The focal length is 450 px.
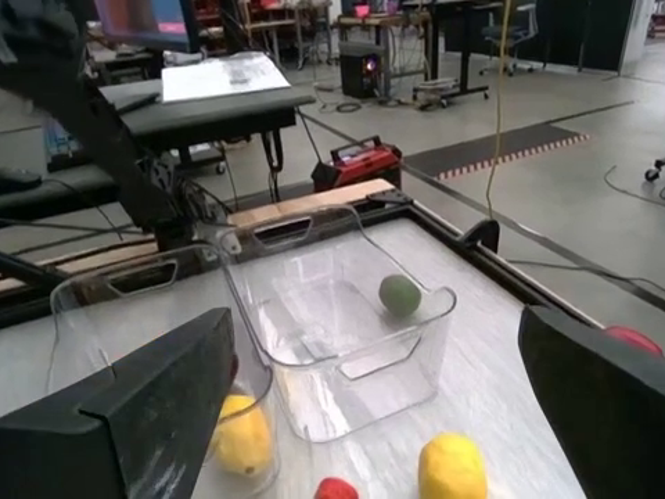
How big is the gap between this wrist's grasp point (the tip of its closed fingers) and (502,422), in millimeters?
349

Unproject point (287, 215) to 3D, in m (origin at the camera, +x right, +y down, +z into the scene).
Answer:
(-0.075, -0.057, 0.750)

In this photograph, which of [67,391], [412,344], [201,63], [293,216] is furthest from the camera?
[201,63]

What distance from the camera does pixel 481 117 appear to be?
4379 mm

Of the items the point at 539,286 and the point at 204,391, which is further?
the point at 539,286

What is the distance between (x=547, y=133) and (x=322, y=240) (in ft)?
12.197

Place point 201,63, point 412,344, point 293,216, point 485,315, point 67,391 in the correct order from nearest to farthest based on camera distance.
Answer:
point 67,391 → point 412,344 → point 485,315 → point 293,216 → point 201,63

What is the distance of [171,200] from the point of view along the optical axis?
0.584 metres

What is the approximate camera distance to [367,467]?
0.370m

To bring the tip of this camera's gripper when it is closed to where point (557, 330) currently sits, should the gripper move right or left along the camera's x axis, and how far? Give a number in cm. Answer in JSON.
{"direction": "right", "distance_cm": 3.4}

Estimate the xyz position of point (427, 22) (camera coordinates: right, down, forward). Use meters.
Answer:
(1.024, -2.445, 4.805)

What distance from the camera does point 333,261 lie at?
2.165 feet

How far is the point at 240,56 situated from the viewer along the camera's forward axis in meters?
1.293

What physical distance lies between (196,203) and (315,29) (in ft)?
18.892

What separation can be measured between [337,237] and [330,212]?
53 millimetres

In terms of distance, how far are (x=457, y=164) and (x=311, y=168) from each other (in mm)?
1102

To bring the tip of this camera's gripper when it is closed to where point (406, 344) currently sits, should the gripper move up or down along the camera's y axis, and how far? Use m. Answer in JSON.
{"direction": "down", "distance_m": 0.064}

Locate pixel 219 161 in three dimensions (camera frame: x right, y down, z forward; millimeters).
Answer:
(-864, -673, 3430)

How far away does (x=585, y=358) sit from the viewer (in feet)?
0.266

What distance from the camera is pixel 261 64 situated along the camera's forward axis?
1.214m

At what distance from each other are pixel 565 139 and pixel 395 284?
3.707 meters

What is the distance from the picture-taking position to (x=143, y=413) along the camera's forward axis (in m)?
0.067

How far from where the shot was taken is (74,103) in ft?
1.351

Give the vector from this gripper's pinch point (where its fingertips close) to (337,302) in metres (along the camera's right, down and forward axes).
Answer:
(-0.005, 0.049, 0.463)

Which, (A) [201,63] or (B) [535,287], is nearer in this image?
(B) [535,287]

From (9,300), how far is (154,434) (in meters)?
0.691

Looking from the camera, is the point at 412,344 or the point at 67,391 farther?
the point at 412,344
